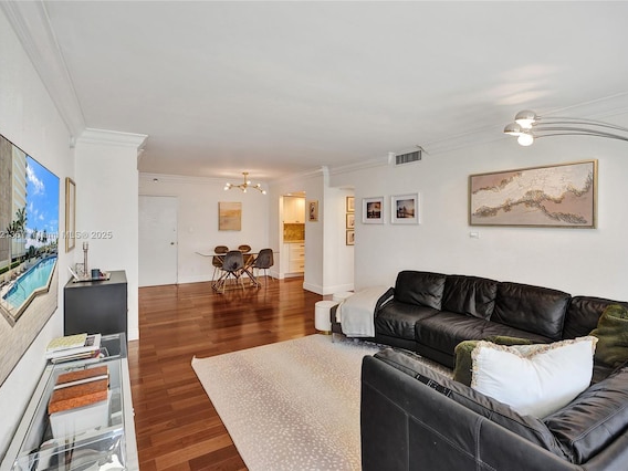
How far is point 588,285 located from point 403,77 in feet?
8.19

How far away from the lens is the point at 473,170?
3914 mm

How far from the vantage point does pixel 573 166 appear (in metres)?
3.06

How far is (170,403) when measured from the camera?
2695mm

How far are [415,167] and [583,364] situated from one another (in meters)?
3.61

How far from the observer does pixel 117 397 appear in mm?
1788

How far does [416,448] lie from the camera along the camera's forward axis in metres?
1.34

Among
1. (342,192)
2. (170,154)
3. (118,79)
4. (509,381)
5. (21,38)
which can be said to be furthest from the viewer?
(342,192)

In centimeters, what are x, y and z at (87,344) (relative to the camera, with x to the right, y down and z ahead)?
(-149, 72, 230)

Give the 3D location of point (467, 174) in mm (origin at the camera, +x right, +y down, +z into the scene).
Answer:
(1822, -729, 3997)

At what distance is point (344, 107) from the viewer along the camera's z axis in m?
3.03

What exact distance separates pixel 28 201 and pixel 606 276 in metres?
4.12

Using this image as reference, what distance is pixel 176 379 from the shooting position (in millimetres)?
3078

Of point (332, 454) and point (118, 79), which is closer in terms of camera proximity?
point (332, 454)

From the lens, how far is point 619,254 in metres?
2.80

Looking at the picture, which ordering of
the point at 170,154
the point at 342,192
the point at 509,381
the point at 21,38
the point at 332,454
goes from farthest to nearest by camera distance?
the point at 342,192 > the point at 170,154 > the point at 332,454 > the point at 21,38 > the point at 509,381

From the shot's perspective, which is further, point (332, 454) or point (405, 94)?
point (405, 94)

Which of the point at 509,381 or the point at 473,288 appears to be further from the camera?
the point at 473,288

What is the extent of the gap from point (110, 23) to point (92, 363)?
193 cm

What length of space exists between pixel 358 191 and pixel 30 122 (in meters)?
4.49

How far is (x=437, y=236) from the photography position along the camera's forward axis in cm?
439

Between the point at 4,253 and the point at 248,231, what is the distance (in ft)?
23.6

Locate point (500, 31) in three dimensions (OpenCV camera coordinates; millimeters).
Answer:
(999, -1092, 1797)
